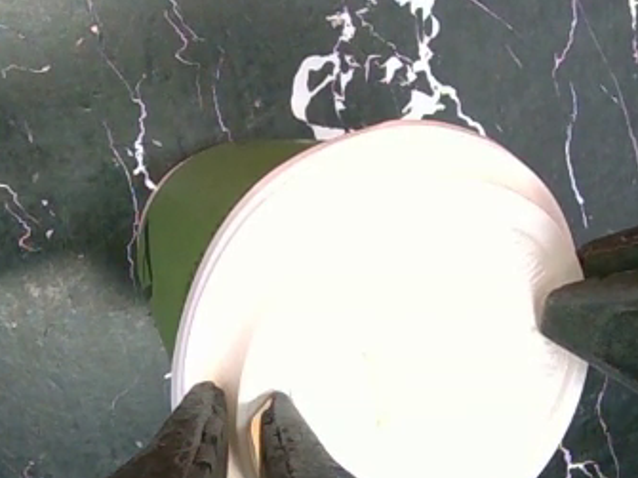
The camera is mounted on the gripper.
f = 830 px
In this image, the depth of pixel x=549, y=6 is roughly 0.289 metres.
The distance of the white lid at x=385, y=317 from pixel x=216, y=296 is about 0.031 metres.
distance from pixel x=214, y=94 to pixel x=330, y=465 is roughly 0.165 metres
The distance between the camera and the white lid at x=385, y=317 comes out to 0.151 metres.
